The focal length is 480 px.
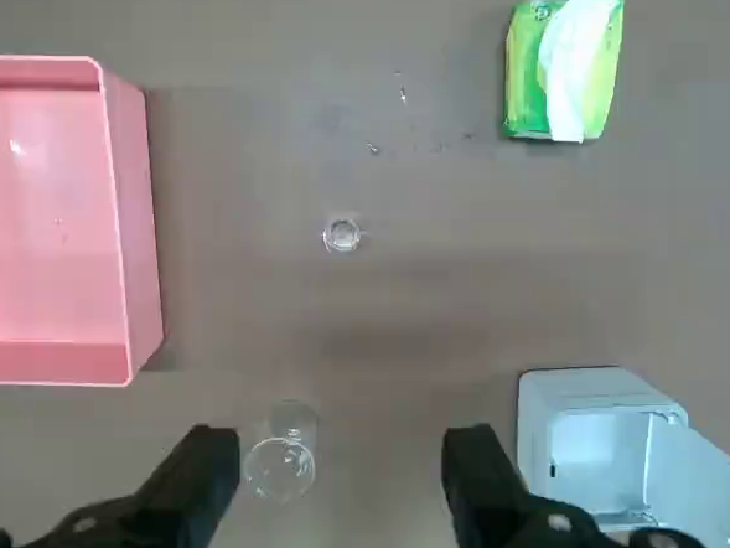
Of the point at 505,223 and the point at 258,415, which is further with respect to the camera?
the point at 258,415

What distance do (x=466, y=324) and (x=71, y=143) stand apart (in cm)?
50.6

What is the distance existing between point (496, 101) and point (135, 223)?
1.354 ft

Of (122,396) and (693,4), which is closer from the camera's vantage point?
(693,4)

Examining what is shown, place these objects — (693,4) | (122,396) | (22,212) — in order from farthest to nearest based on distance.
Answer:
(122,396)
(22,212)
(693,4)

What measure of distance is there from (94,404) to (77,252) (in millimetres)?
199

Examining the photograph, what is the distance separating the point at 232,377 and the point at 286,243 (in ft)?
0.61

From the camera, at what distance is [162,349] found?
0.60 metres

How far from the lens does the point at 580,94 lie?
0.47 m

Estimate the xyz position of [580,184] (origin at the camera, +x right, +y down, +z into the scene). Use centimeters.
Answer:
(25.0, -10.4, 55.0)

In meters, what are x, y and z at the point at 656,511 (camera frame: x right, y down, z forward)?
(0.316, 0.258, 0.504)

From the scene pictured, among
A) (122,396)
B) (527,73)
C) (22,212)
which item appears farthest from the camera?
(122,396)

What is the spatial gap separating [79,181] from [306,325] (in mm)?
310

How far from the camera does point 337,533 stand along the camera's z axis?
65.1 centimetres

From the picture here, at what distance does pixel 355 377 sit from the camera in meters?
0.60

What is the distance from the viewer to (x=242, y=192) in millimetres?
559

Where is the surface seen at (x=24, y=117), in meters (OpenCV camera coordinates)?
(-0.383, -0.176, 0.546)

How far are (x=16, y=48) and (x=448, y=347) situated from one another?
1.942 ft

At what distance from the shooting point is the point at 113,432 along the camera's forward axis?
2.048 ft

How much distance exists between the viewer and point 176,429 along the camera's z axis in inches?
24.48

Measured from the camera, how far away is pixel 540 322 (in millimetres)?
584

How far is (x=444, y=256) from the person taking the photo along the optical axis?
0.57 metres
